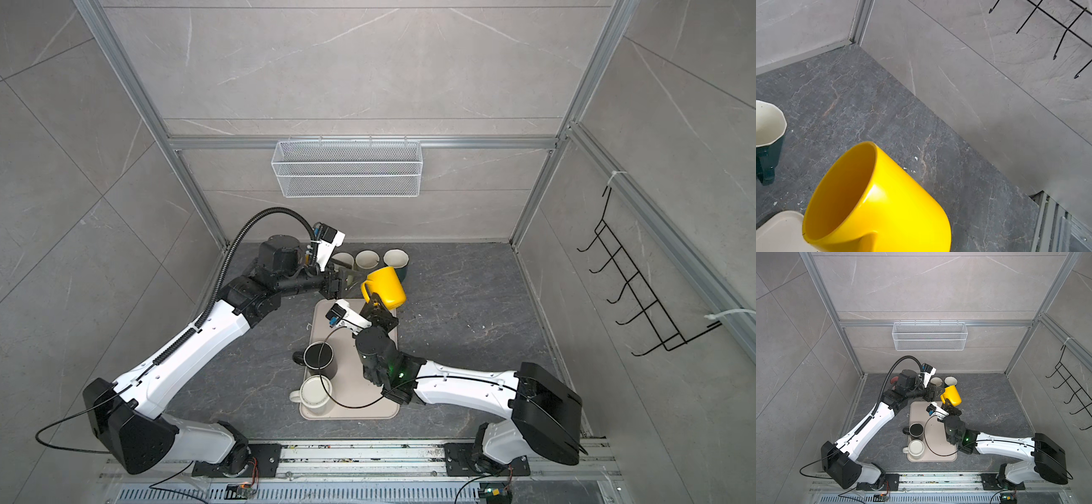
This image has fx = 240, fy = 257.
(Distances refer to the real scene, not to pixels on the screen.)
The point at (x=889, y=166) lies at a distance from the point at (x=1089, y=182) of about 27.2 in.
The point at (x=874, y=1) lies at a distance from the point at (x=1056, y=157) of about 26.1 in.
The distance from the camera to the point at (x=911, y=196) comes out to 6.6 in.
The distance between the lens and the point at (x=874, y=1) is 29.7 in.
